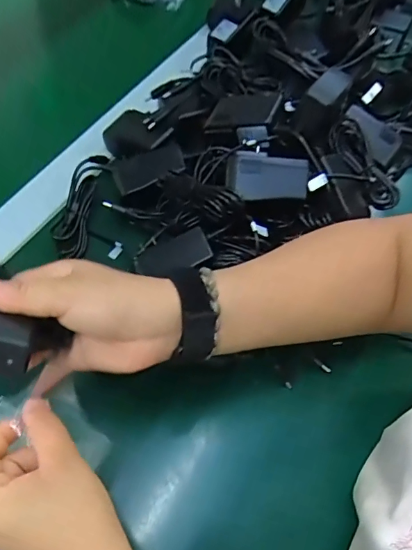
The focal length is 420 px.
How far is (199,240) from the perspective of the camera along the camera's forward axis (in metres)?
0.400

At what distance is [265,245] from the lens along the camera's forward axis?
1.393 ft

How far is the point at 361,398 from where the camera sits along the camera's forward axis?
36.2cm

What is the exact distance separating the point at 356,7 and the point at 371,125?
199mm

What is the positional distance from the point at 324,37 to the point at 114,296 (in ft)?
1.617

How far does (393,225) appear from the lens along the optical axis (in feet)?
1.123

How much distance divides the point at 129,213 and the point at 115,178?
0.169 feet

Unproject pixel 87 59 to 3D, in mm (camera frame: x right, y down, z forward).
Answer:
(-379, -582, 1525)

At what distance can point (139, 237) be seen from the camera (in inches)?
17.63

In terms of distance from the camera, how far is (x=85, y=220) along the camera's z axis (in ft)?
1.465

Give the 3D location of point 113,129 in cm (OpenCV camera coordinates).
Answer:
(-10.5, -13.3, 51.3)

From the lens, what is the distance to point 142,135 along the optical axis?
0.501 metres

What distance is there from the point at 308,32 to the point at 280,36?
9.8 cm

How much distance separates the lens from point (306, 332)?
1.093 feet

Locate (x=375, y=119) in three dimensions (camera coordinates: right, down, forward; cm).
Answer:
(16.9, -13.5, 53.2)

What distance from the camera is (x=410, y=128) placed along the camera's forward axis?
0.549 meters
